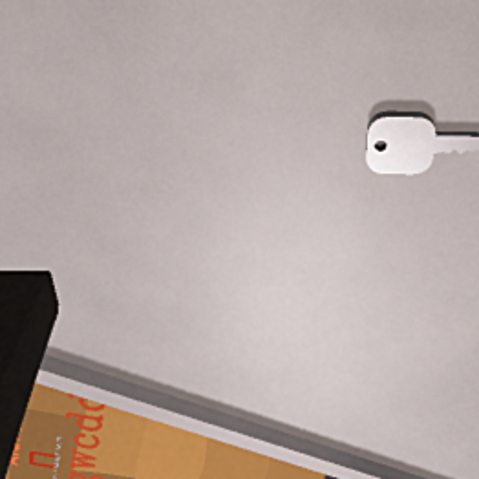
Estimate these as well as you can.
The horizontal offset in the image from the tool tip to the key is 4 cm right.
Centering the tool tip on the spot at pixel <116, 432> calls for a sideways translation of 8 cm left.
From the fingertips, the distance to the tray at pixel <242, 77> comes to 15 cm.
Only counting the approach direction, the key is forward of the fingertip plane by 14 cm.
Looking down the gripper's axis, the fingertips are behind the spot at pixel <116, 432> by 15 cm.
